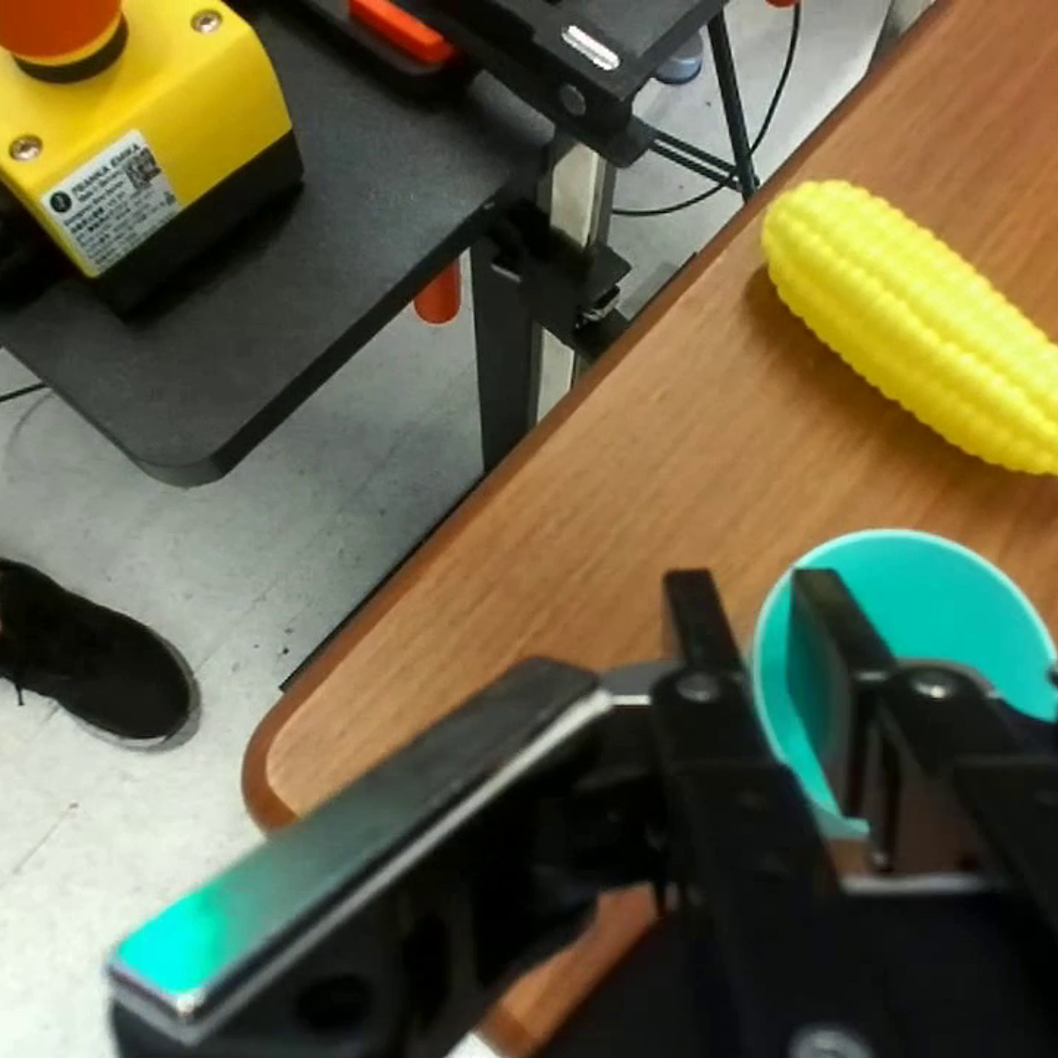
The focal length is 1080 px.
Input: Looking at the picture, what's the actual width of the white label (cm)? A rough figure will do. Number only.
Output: 3
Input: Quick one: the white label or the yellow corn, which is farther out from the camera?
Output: white label
